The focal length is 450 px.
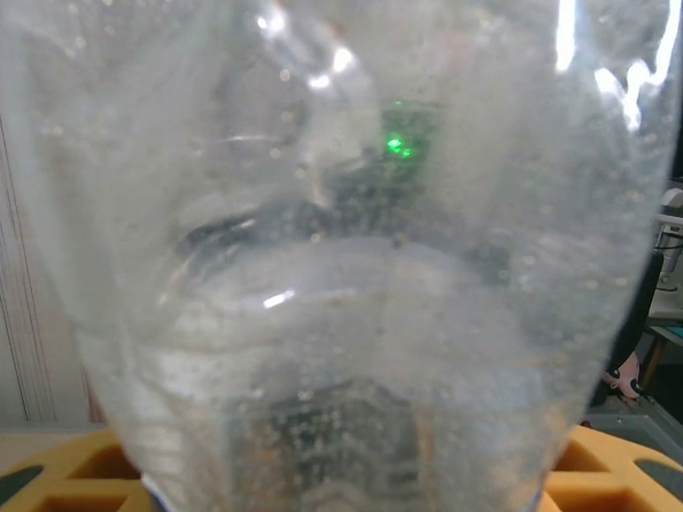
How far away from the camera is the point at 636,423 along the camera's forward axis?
846 mm

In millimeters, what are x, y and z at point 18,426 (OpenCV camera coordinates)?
(-529, 280, 716)

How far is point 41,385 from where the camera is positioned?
0.730 metres

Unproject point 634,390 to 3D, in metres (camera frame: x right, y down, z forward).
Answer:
(0.588, 0.271, 0.914)

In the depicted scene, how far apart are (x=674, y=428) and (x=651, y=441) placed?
0.076 m

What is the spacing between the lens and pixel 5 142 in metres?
0.578

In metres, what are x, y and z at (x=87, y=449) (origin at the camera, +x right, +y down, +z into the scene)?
(-0.040, 0.030, 0.069)

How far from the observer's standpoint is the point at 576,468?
67mm

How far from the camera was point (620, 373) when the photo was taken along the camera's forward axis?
0.933 metres

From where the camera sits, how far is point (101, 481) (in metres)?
0.060

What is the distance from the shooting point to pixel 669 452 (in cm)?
78.7

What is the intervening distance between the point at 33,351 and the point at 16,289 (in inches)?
4.44

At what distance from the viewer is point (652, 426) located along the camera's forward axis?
844mm

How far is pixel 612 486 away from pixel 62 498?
72mm

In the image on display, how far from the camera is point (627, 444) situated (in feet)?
0.228
